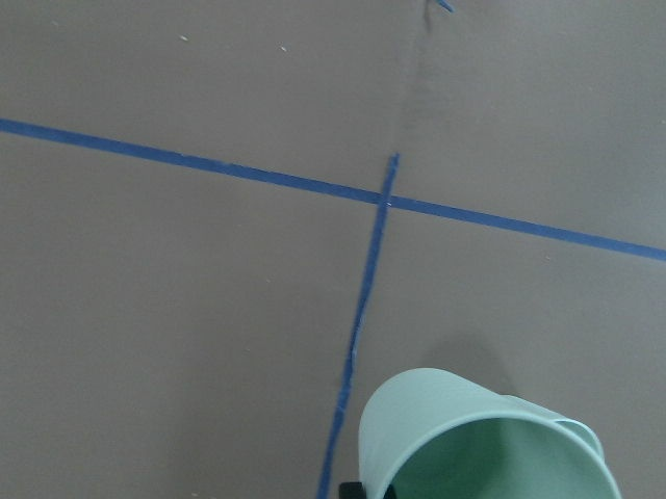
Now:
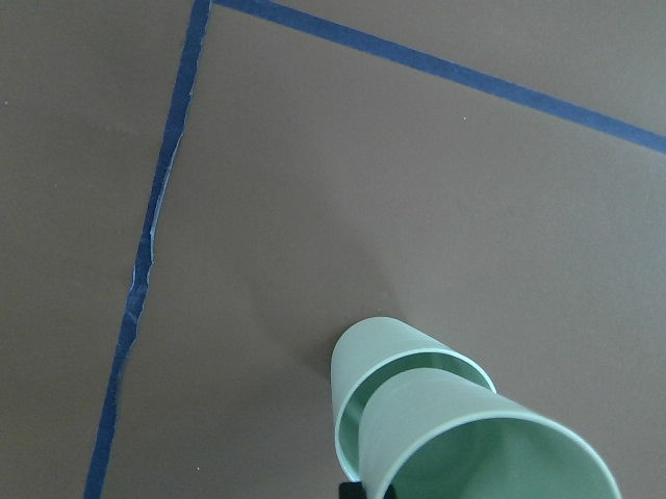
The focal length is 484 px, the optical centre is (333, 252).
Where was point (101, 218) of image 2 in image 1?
[323, 346]
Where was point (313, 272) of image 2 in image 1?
[456, 369]
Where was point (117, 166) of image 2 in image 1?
[332, 312]
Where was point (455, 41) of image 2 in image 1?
[538, 210]
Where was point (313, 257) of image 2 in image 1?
[456, 359]
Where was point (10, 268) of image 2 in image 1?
[267, 384]
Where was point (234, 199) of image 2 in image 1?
[404, 325]
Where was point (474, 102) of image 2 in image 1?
[553, 247]
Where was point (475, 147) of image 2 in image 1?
[556, 276]
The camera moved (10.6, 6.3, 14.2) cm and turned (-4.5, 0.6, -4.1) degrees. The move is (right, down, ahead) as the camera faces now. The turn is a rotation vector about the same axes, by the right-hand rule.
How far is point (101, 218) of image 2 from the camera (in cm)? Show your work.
In image 1: (323, 346)
Lens distortion: small
With the camera's turn undone = (323, 346) rotated by (4.5, -0.6, 4.1) degrees = (313, 306)
Shift in x = 313 - 101 = 212 px
Pixels from centre = 313 - 333 = -20 px
Depth = (focal length * move right - pixels from centre * move ahead) / shift = (484 * 10.6 - (-20) * 14.2) / 212 = (5130.4 - (-284)) / 212 = 5414.4 / 212 = 25.5 cm
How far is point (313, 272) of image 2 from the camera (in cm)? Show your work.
In image 1: (456, 369)
Lens distortion: small
With the camera's turn undone = (456, 369) rotated by (4.5, -0.6, 4.1) degrees = (442, 337)
Shift in x = 442 - 313 = 129 px
Pixels from centre = 442 - 333 = 109 px
Depth = (focal length * move right - pixels from centre * move ahead) / shift = (484 * 10.6 - 109 * 14.2) / 129 = (5130.4 - 1547.8) / 129 = 3582.6 / 129 = 27.8 cm
